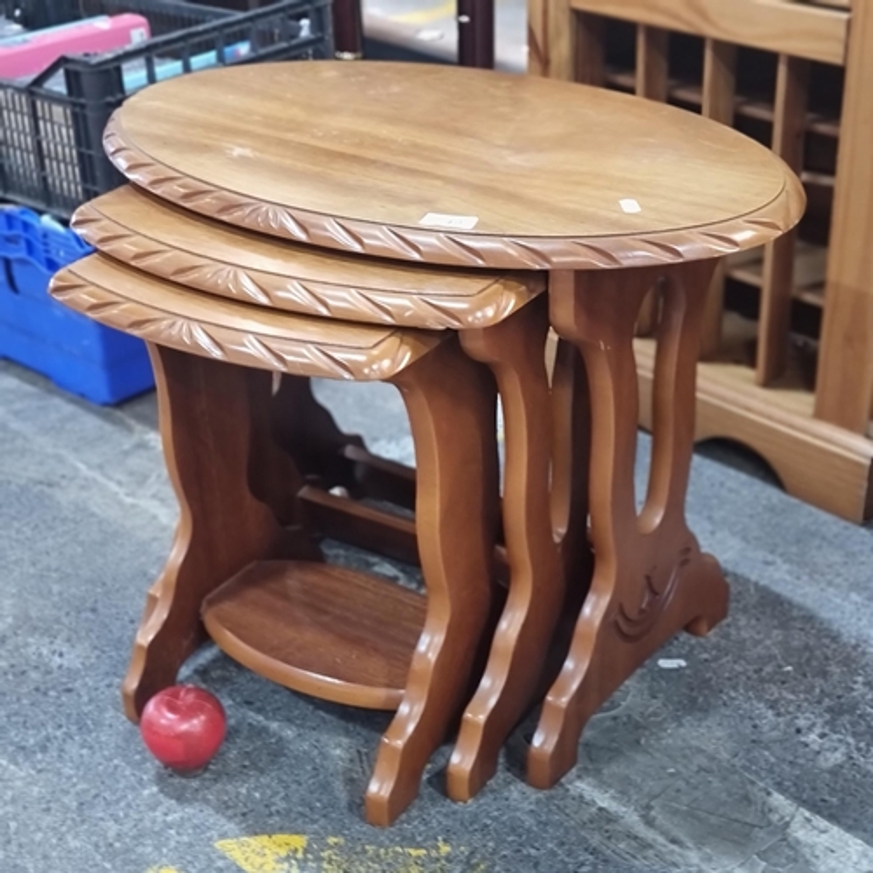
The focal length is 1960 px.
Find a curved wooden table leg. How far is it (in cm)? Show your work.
Position in the image: (632, 543)
Endpoints: (570, 769), (653, 271)
Apparent size = √((653 - 570)² + (769 - 271)²) = 505 px
Real size ≈ 43.7 cm
Depth = focal length × real size / apparent size = 1960 × 43.7 / 505 = 169.6 cm
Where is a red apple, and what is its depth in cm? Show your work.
Position in the image: (184, 727)
Endpoints: (163, 690), (205, 765)
Apparent size = √((205 - 163)² + (765 - 690)²) = 86 px
Real size ≈ 7.3 cm
Depth = focal length × real size / apparent size = 1960 × 7.3 / 86 = 166.4 cm
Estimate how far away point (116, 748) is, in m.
1.746
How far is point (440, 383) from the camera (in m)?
1.549
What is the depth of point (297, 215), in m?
1.503
